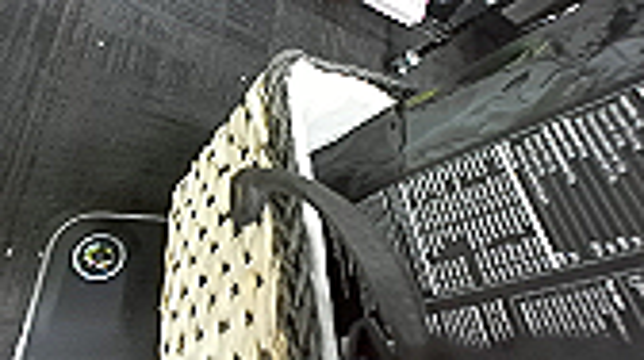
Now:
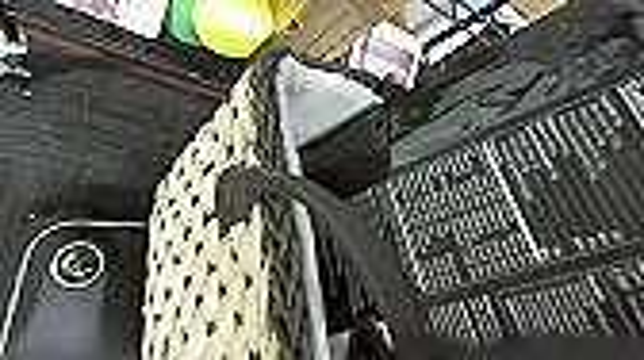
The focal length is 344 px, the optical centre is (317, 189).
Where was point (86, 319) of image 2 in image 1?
[107, 312]
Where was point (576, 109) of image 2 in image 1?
[595, 110]
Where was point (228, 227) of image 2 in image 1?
[239, 227]
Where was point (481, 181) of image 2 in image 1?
[496, 185]
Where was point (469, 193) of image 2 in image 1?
[484, 197]
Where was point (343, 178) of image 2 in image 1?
[355, 181]
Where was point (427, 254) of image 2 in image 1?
[439, 257]
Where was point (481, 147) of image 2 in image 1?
[496, 151]
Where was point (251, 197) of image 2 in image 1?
[262, 197]
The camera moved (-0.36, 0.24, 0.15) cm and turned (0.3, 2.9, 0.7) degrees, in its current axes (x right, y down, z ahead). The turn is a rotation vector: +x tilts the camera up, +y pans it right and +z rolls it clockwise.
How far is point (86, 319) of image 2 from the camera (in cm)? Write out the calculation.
In image 1: (107, 312)
Lens distortion: small
Corrected for the turn = (107, 312) rotated by (-0.3, -2.9, -0.7) degrees = (83, 321)
Parallax in x = 83 - 86 = -3 px, too small to triangulate
Estimated depth ≈ 38.9 cm
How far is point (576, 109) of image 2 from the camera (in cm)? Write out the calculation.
In image 1: (595, 110)
Lens distortion: small
Corrected for the turn = (595, 110) rotated by (-0.3, -2.9, -0.7) degrees = (566, 112)
Parallax in x = 566 - 576 = -10 px
Pixels from centre = 566 - 317 = 249 px
Depth = (focal length × move right - pixels from centre × move ahead) / parallax = (344 × (-0.36) - 249 × 0.15) / (-10) = (-123.84 - 37.35) / (-10) = -161.19 / (-10) = 16.1 cm
